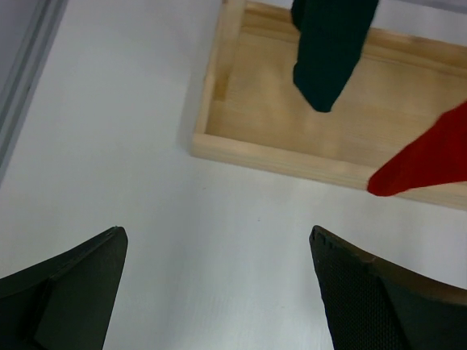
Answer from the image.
Query: Looking from the camera, on which side of the red sock at (x=433, y=160) would you fail to find the teal sock at (x=333, y=27), left or right?
Result: Right
Query: After turning the image 90 degrees counterclockwise, is the red sock at (x=433, y=160) below or above the teal sock at (x=333, y=27)?
Result: Above
Query: In pixel coordinates with the origin at the top-left and y increasing downward, which has the smaller y value: the red sock at (x=433, y=160) or the teal sock at (x=333, y=27)?
Result: The teal sock
